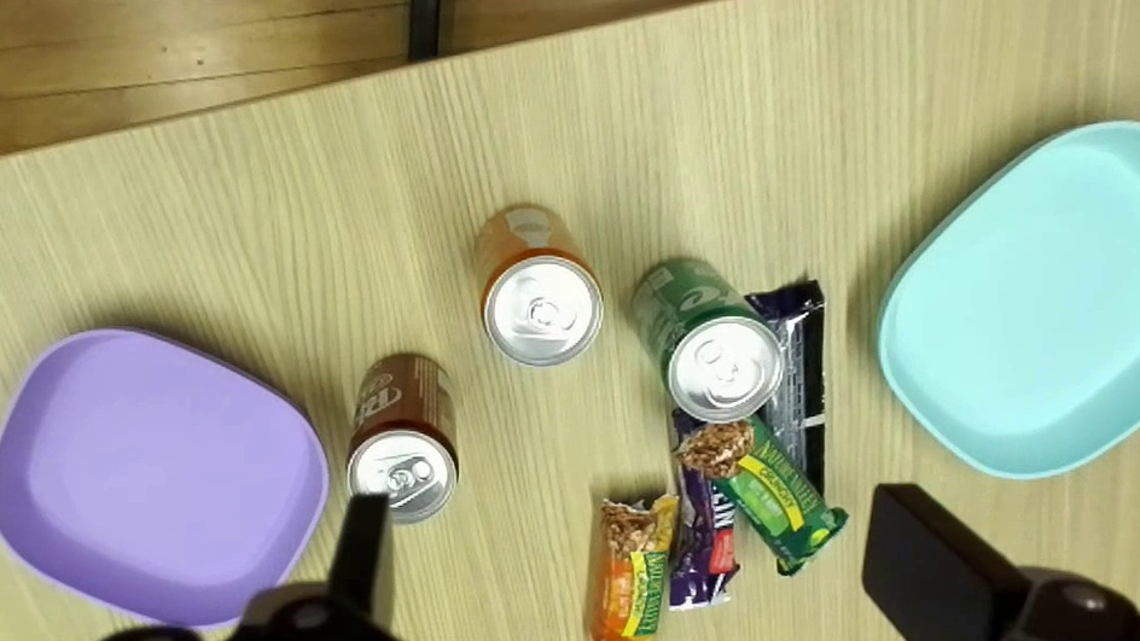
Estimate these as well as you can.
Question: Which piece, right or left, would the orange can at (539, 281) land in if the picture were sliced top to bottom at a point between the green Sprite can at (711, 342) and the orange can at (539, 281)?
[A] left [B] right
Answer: A

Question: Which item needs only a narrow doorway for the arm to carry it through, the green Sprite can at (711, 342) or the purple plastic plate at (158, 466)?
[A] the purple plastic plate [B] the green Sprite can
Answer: B

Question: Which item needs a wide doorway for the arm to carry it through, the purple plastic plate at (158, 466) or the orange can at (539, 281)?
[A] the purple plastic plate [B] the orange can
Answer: A

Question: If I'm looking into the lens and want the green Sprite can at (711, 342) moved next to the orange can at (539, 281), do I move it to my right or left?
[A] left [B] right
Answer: B

